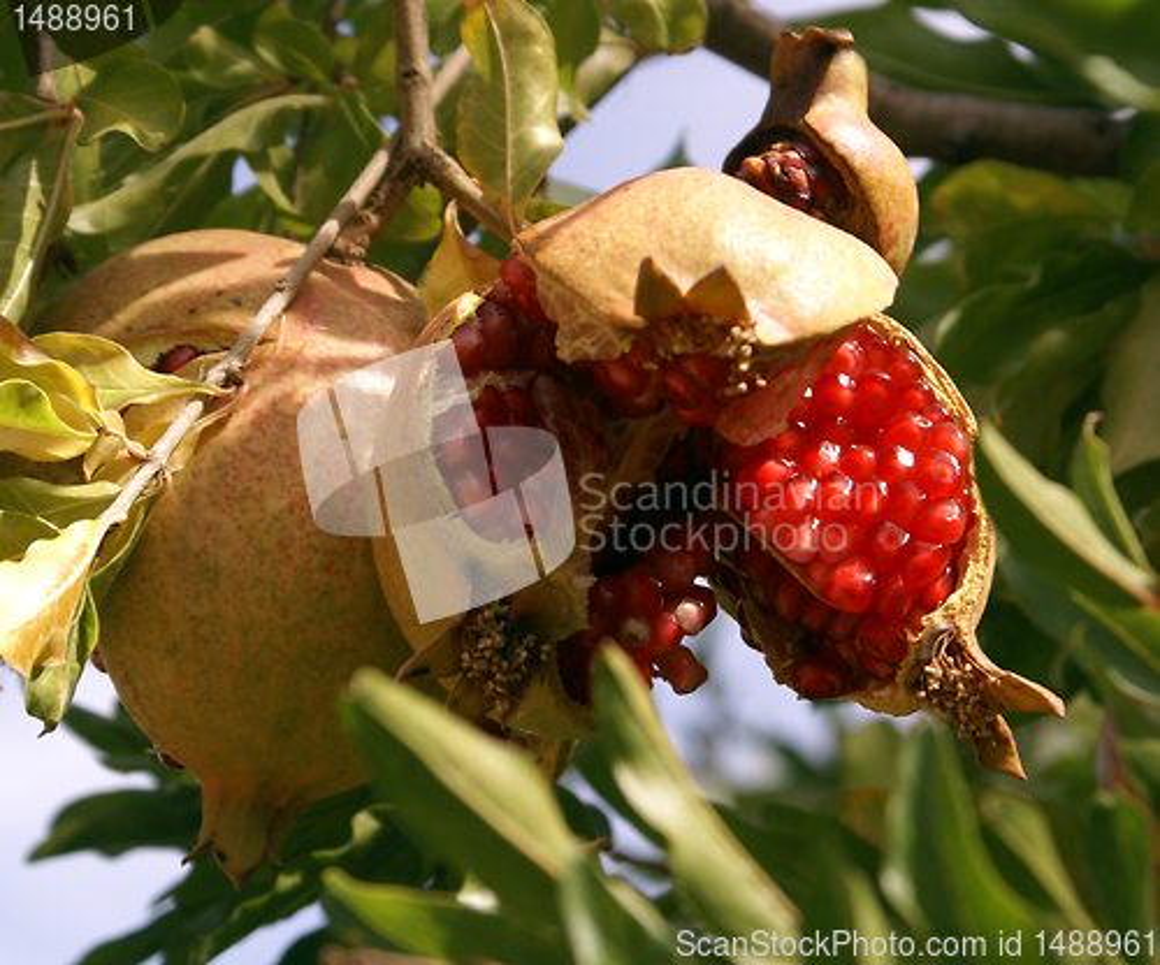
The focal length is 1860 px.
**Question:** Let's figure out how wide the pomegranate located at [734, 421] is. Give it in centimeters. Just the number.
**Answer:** 8.6

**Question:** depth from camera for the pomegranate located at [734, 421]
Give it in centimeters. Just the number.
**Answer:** 26.5

